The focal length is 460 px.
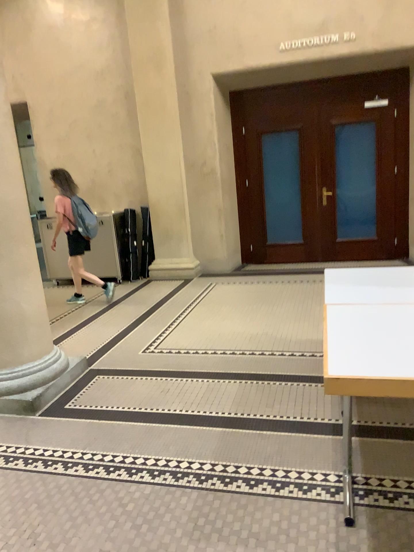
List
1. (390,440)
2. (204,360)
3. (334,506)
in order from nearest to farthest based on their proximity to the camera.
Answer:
(334,506), (390,440), (204,360)

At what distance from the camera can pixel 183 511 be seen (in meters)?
2.07

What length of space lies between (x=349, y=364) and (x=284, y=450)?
94 centimetres

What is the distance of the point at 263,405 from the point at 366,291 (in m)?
0.97

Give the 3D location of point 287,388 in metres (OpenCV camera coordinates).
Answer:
(0.55, 0.80, 3.11)

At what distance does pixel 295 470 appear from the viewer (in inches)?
89.3

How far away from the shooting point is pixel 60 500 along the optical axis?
7.22 feet

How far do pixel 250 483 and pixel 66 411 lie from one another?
4.58ft

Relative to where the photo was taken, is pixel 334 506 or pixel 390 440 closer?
pixel 334 506

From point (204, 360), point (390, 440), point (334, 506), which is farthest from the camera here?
point (204, 360)

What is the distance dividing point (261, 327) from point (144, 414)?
1708 millimetres

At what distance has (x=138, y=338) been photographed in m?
4.30

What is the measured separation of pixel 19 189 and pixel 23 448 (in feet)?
5.43

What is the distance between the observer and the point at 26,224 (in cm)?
313

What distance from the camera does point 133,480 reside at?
2.30m

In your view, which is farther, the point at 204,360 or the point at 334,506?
the point at 204,360

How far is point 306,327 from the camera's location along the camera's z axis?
4.19 m

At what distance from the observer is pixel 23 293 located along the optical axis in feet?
10.3

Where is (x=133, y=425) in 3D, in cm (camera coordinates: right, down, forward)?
(-44, 95, 281)

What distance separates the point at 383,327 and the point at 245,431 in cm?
106

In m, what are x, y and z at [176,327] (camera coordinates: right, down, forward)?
(-0.29, 0.57, 4.52)

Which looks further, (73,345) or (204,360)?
(73,345)

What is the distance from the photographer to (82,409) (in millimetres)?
3033
